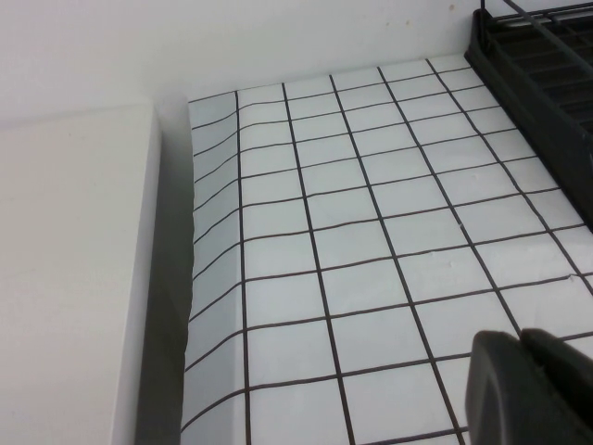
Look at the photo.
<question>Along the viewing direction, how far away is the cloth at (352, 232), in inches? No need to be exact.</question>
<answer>16 inches.</answer>
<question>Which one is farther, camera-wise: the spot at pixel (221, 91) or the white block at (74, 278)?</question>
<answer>The spot at pixel (221, 91) is further away.</answer>
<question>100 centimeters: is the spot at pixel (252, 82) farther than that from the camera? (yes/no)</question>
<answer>No</answer>
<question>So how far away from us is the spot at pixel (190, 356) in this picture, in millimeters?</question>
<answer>About 339 millimeters.</answer>
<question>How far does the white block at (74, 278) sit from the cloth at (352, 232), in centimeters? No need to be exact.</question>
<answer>Close to 20 centimeters.</answer>
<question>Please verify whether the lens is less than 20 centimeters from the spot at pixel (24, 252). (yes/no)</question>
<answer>No</answer>
